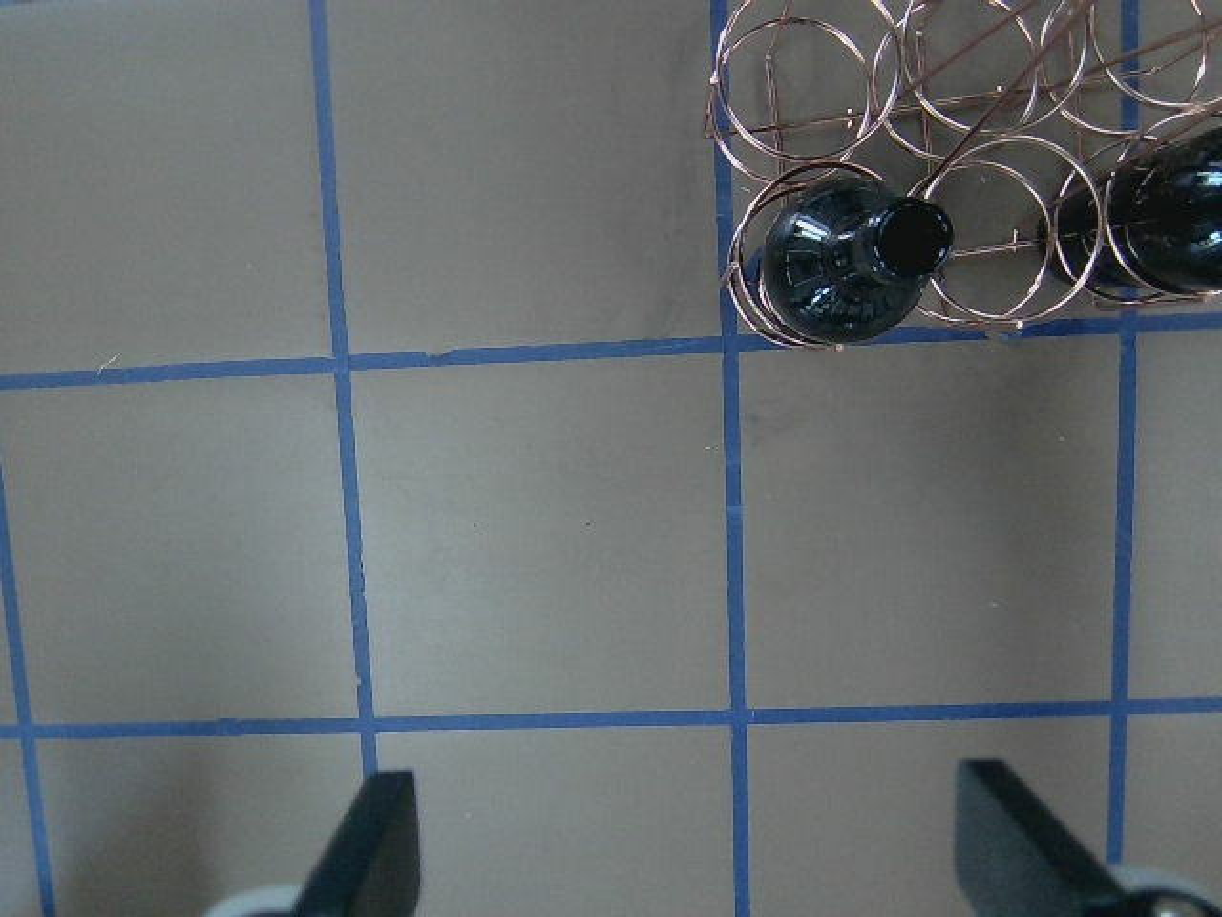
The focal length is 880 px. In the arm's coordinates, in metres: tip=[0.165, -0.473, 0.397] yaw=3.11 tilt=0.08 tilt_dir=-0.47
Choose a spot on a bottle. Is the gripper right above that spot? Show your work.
Bottle: at (867, 249)
Where the gripper would land: (681, 512)
Offset right in the picture ~ 0.064 m
Offset up in the picture ~ 0.120 m
Picture right, in the arm's axes = (cos(yaw), sin(yaw)) = (cos(3.11), sin(3.11)) = (-1.000, 0.032)
Picture up, in the arm's axes = (-sin(yaw), cos(yaw)) = (-0.032, -1.000)
Move = offset right * picture right + offset up * picture up = 0.064 * (-1.000, 0.032) + 0.120 * (-0.032, -1.000) = (-0.068, -0.118) m
Goal = tip + move = (0.165, -0.473) + (-0.068, -0.118) = (0.097, -0.591) m
Length of the move = sqrt((-0.068)**2 + (-0.118)**2) = 0.136 m
Lined up (within 0.02 m)? 0.136 >= 0.02, so no
